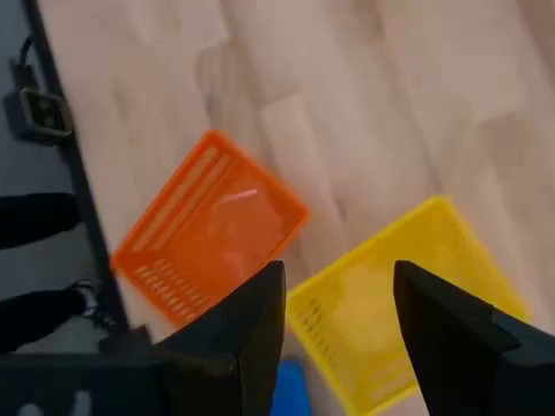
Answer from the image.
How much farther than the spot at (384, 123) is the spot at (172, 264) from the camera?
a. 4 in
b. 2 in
b.
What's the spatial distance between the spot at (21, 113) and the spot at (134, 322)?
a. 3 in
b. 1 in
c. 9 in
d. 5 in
c.
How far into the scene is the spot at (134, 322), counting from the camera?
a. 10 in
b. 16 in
b.
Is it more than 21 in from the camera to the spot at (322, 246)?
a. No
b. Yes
a.
